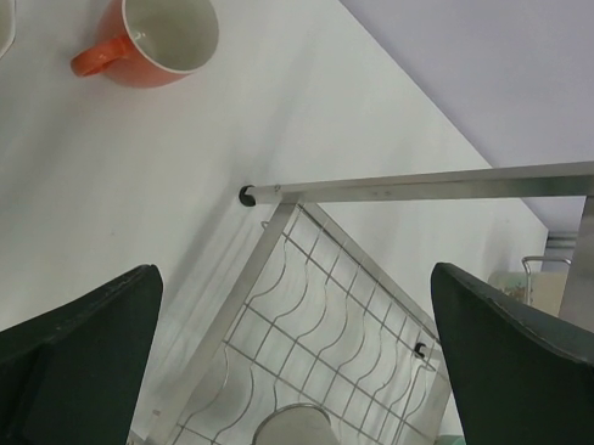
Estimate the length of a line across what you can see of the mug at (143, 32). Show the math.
Physical span: about 8.1 cm
Opposite edges: (106, 8), (197, 68)
Span in the image = sqrt((197 - 106)^2 + (68 - 8)^2) = 109 px
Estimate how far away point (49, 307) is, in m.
0.397
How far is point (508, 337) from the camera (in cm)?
9.5
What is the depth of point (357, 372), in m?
0.565
